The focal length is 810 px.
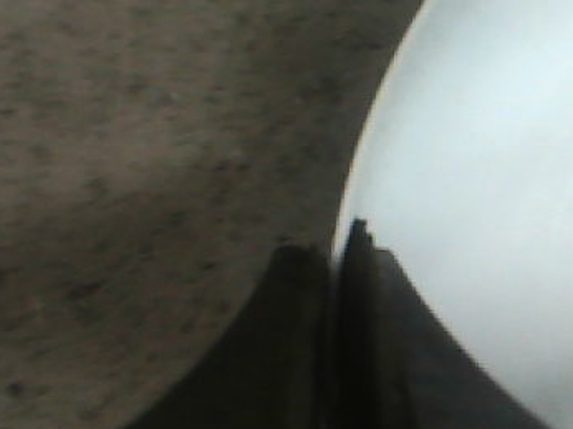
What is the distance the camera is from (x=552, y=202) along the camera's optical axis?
175mm

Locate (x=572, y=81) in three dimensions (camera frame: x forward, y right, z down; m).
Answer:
(0.173, 0.063, -0.029)

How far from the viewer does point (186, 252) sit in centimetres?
19.5

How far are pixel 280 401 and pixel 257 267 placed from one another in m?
0.118

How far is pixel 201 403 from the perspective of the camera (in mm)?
80

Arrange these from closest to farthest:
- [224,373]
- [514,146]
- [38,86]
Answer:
[224,373], [514,146], [38,86]

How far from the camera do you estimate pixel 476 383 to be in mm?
85

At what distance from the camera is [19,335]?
188 mm

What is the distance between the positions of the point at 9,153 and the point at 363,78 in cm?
8.7

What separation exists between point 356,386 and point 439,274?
0.076 meters

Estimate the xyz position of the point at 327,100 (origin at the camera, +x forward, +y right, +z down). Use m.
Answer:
(0.204, 0.010, -0.029)

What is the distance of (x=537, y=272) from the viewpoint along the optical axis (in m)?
0.176

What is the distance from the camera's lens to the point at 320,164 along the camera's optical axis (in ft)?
0.664

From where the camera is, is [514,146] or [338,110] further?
[338,110]

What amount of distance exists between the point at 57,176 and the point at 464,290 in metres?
0.096

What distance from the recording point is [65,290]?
190mm

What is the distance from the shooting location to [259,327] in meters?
0.097

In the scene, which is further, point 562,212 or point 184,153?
point 184,153

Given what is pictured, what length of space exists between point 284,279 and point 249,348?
0.066 feet

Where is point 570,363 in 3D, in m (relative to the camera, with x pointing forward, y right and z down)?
(0.180, 0.062, 0.032)

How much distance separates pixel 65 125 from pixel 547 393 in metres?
0.124

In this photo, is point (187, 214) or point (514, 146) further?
point (187, 214)

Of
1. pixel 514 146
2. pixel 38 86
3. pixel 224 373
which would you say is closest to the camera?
pixel 224 373
